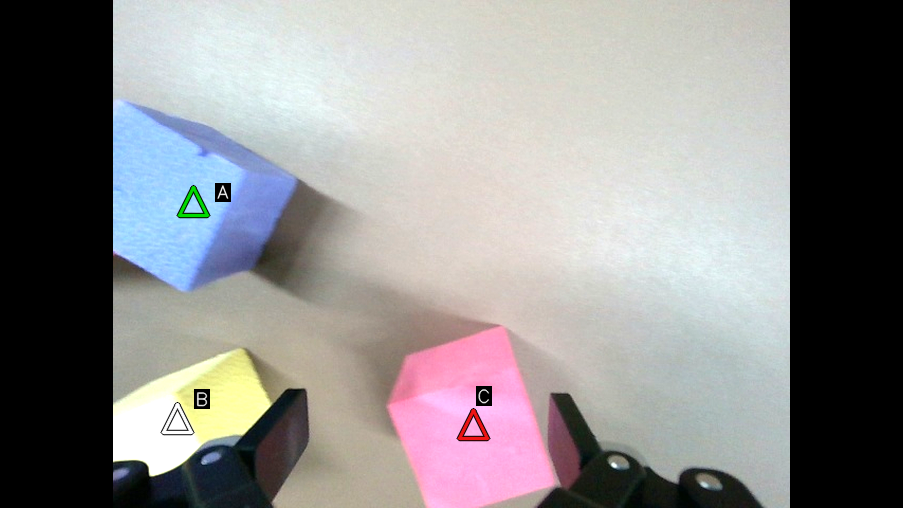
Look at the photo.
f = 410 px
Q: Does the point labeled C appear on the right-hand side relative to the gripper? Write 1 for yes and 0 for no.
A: 1
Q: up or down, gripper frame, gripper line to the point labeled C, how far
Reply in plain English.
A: Offset is 0.4 inches down.
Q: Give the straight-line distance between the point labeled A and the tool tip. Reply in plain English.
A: Something like 5.1 inches.
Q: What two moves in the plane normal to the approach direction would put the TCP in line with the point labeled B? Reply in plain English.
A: I'd say 4.5 inches to the left and 0.4 inches down.
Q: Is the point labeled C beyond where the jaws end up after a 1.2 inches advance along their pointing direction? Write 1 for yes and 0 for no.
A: 0
